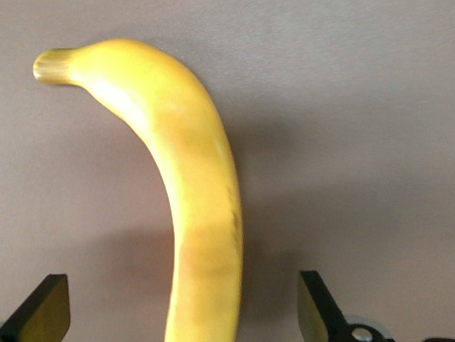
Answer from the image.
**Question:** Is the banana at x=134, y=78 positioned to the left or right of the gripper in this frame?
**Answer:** left

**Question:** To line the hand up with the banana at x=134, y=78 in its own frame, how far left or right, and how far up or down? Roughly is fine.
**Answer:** 24 millimetres to the left, 86 millimetres up

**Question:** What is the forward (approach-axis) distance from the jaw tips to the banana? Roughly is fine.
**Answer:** 21 millimetres

